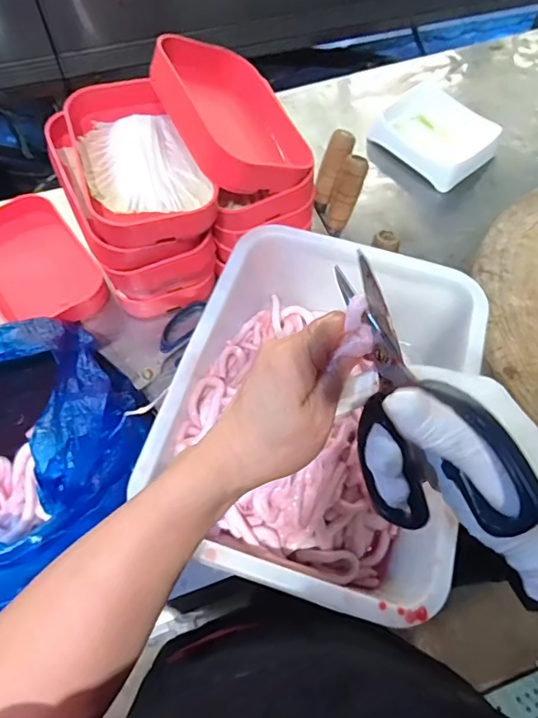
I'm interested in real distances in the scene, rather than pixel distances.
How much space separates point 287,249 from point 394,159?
1.060ft

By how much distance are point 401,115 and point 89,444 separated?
0.673 metres

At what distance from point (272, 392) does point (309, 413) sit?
24mm

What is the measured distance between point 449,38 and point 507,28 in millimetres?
258

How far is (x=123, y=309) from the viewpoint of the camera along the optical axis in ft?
1.985

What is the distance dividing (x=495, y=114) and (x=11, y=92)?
1.035 m

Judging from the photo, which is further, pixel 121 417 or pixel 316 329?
pixel 121 417

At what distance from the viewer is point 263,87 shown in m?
0.545

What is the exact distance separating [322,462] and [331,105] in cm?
67.9

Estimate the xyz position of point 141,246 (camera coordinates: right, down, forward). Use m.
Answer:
(-0.121, -0.107, 0.478)

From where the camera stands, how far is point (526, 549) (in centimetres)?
27.1

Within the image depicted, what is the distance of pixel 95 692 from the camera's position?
26.7 centimetres

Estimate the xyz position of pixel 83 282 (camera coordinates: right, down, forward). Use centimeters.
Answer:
(-22.7, -9.4, 61.6)

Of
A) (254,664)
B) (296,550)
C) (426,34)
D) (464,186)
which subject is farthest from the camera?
(426,34)

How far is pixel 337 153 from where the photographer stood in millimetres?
639

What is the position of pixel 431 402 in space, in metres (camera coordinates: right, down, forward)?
(0.080, 0.021, 0.248)

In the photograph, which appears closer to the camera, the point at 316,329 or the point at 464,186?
the point at 316,329

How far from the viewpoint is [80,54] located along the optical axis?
3.607 feet

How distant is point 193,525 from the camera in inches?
11.09

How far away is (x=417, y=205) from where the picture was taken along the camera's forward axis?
0.728 meters

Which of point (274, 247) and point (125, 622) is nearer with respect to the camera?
point (125, 622)

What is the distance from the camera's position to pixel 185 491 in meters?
0.282

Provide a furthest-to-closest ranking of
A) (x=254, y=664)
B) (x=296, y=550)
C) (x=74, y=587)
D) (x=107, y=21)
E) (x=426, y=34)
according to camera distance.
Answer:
1. (x=426, y=34)
2. (x=107, y=21)
3. (x=296, y=550)
4. (x=254, y=664)
5. (x=74, y=587)
